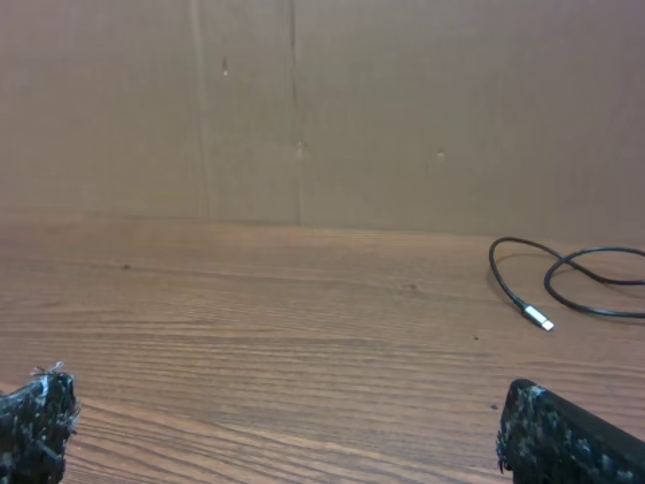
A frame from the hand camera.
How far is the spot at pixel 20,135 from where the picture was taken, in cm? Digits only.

70

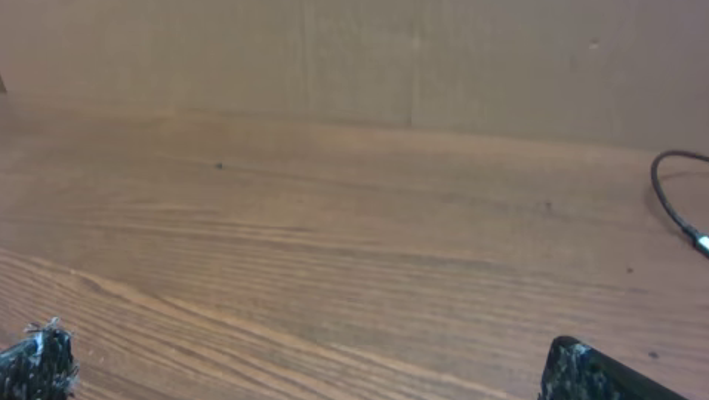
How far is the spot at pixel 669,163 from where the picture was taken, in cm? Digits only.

53

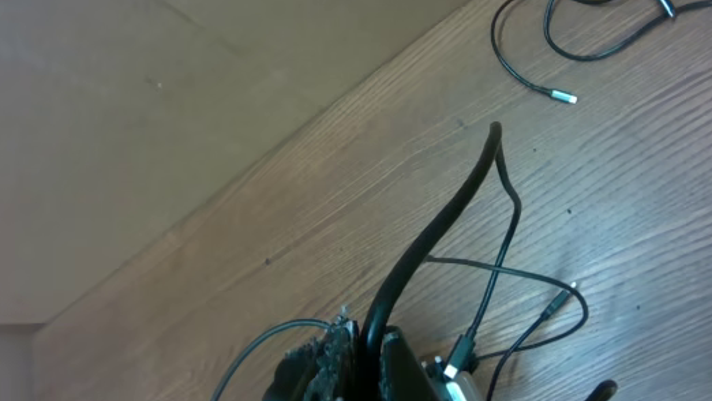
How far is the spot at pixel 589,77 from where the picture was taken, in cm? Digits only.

49

